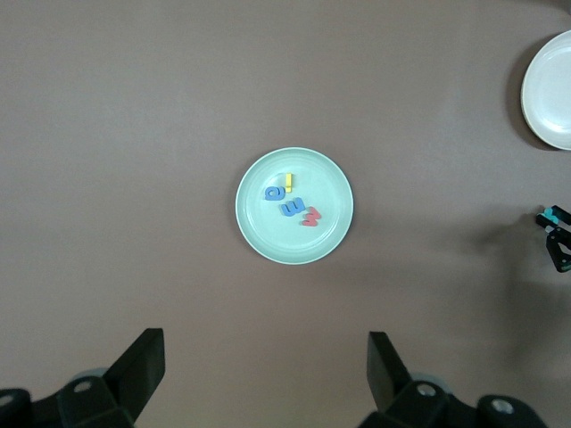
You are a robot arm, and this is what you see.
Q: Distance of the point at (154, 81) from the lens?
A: I'd estimate 57.6 cm.
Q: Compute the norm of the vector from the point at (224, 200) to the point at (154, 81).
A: About 22.9 cm.
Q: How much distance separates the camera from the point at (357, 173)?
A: About 60.9 cm from the camera.
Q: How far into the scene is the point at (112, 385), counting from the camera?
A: The point at (112, 385) sits about 11.2 cm away.
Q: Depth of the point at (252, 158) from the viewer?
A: Depth: 59.9 cm.
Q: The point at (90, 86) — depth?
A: Estimated at 57.3 cm.
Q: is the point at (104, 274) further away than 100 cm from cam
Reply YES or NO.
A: NO
